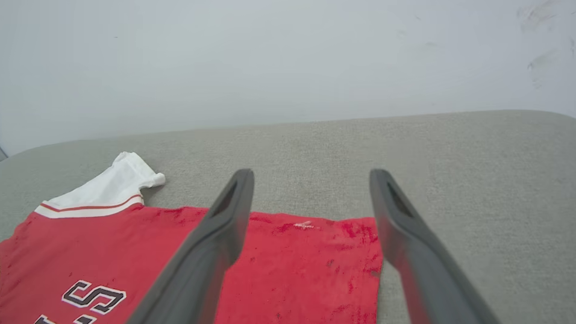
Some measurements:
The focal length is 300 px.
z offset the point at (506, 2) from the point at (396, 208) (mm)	407
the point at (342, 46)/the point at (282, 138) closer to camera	point at (282, 138)
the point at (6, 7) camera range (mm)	693
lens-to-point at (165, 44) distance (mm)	661
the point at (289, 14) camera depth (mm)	576
